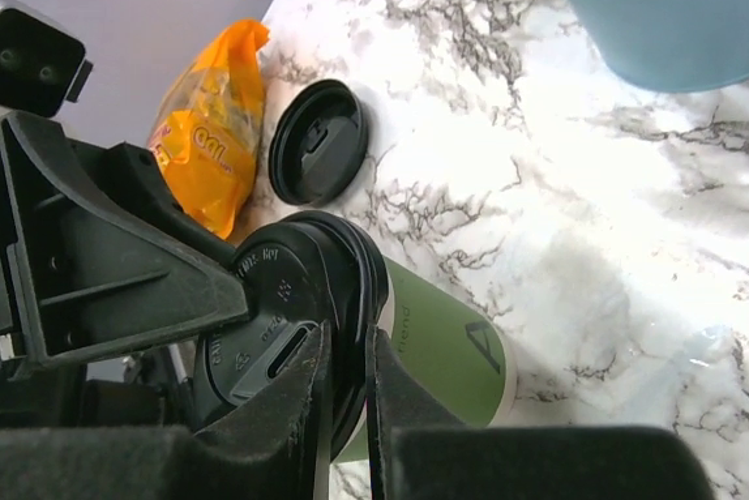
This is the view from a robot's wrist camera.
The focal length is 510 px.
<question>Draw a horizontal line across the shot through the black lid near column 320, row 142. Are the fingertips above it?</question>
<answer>No</answer>
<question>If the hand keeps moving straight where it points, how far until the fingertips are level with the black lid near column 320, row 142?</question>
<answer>0.234 meters</answer>
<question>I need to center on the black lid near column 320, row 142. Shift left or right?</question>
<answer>Left</answer>
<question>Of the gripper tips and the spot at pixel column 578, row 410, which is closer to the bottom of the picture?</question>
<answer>The spot at pixel column 578, row 410</answer>
